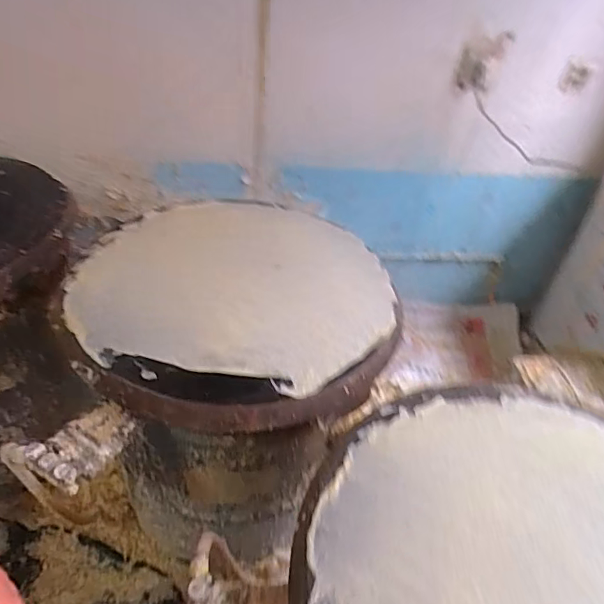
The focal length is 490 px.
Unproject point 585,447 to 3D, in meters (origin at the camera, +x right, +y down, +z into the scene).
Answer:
(0.420, 0.215, 0.721)

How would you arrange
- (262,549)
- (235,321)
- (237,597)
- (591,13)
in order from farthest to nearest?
(591,13)
(262,549)
(235,321)
(237,597)

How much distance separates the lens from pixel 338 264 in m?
1.016

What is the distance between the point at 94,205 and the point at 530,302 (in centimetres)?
171.8

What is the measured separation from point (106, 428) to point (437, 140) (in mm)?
1304

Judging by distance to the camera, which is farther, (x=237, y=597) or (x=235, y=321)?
(x=235, y=321)

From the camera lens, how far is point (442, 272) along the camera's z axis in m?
1.950

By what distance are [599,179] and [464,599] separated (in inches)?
61.68

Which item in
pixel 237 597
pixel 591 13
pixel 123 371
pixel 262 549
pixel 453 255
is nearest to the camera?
pixel 237 597

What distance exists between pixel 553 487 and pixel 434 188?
119.1cm

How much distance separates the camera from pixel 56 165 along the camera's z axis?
4.926ft

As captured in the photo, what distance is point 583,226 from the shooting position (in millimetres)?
1771

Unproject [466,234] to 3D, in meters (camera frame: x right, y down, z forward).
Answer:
(0.615, -0.252, 1.821)

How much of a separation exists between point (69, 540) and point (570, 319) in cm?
186.7

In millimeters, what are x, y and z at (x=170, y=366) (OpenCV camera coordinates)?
(-207, 102, 767)

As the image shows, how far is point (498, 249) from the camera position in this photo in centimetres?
188.5

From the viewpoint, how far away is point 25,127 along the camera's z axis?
4.555 feet

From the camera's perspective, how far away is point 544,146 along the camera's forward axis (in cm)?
169.0

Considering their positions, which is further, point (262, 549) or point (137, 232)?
point (262, 549)

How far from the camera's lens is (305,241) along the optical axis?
42.30 inches

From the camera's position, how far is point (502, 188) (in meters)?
1.692

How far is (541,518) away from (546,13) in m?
1.355

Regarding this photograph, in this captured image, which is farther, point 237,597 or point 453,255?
point 453,255
